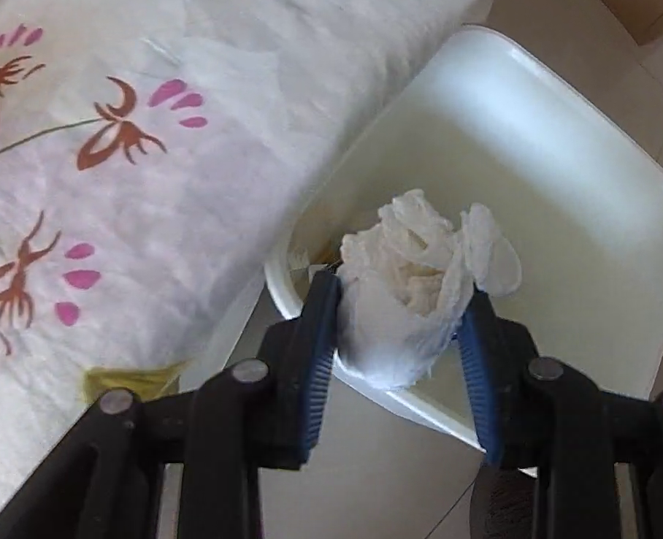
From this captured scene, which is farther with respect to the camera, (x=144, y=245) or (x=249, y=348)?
(x=249, y=348)

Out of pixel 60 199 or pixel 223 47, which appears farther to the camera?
pixel 223 47

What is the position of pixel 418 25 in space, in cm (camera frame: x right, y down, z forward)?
(3.7, -10.7, 17.4)

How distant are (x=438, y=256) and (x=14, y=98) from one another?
163 mm

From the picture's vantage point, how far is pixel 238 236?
0.138 m

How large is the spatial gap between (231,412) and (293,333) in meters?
0.029

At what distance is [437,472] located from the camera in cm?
43.5

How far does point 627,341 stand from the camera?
242mm

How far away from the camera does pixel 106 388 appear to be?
0.390 feet

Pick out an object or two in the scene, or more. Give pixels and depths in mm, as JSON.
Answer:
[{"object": "white bin", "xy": [648, 181], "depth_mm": 254}, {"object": "crumpled white tissue", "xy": [415, 276], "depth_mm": 114}, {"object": "floral cloth", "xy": [123, 122], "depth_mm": 139}]

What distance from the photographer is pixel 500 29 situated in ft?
1.961

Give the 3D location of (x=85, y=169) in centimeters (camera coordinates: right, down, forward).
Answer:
(-8.4, -2.9, 13.2)

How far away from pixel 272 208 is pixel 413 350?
0.065m

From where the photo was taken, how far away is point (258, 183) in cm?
14.2

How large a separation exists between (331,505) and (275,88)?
39.7 cm

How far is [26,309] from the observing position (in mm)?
118

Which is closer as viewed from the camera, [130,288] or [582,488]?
[582,488]

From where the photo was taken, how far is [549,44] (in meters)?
0.617
